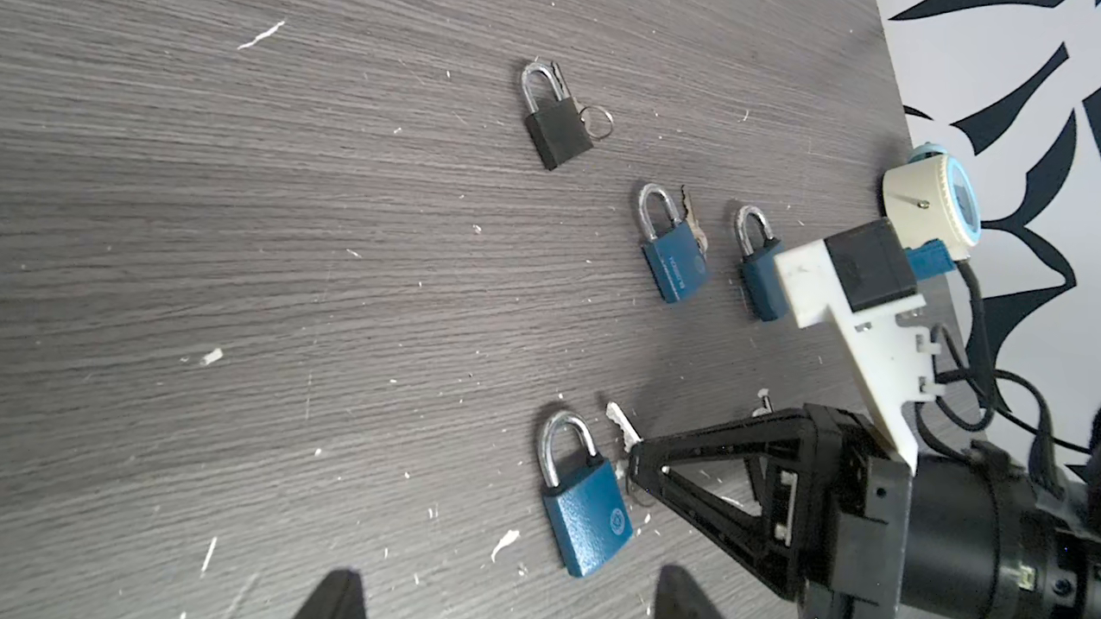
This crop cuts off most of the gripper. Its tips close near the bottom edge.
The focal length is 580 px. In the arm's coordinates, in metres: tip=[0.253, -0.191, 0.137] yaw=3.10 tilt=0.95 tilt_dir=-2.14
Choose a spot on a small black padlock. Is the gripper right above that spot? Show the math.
Small black padlock: at (558, 129)
Where the gripper would land: (276, 540)
Error right in the image: about 0.117 m
Error up in the image: about 0.177 m
Image right, in the arm's axes = (cos(yaw), sin(yaw)) = (cos(3.10), sin(3.10)) = (-0.999, 0.042)
Image up, in the arm's axes = (-sin(yaw), cos(yaw)) = (-0.042, -0.999)
Move = error right * image right + error up * image up = 0.117 * (-0.999, 0.042) + 0.177 * (-0.042, -0.999) = (-0.124, -0.172) m
Goal = tip + move = (0.253, -0.191) + (-0.124, -0.172) = (0.129, -0.363) m
Length of the move = sqrt((-0.124)^2 + (-0.172)^2) = 0.212 m
Lined up (within 0.02 m)? 0.212 >= 0.02, so no
